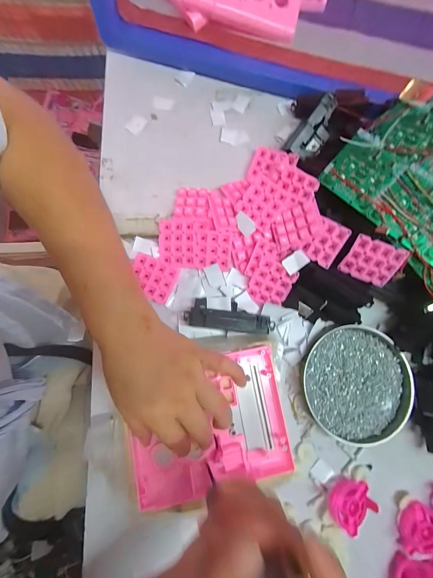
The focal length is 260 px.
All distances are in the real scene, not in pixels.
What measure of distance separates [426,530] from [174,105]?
0.637 m

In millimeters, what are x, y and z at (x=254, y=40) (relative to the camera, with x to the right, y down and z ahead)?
(56, -367, 389)

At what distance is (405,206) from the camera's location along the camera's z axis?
306 millimetres

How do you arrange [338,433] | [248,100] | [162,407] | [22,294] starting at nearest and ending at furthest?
[162,407]
[338,433]
[22,294]
[248,100]

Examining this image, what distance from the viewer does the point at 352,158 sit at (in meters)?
0.322

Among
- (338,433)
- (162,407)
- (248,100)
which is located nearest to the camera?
(162,407)

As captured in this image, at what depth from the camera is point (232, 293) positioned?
348 mm

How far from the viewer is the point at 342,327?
33.2 centimetres

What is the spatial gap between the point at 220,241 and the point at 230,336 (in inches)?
4.72

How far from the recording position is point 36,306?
1.214 ft

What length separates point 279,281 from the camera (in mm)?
333

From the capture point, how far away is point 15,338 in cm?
33.6

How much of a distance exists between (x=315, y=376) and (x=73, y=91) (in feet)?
4.405

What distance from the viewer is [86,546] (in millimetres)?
284

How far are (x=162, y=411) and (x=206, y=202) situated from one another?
249 mm

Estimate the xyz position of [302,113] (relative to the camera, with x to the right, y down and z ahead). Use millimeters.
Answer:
(128, -263, 395)

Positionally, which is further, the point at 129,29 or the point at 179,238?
the point at 129,29

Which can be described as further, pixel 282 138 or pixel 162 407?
pixel 282 138

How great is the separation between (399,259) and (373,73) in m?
0.298

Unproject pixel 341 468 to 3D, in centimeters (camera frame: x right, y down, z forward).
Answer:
(15.2, 21.8, 32.1)

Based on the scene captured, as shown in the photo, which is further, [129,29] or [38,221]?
[129,29]

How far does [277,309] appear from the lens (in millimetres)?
336

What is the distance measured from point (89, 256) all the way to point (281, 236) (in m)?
0.221
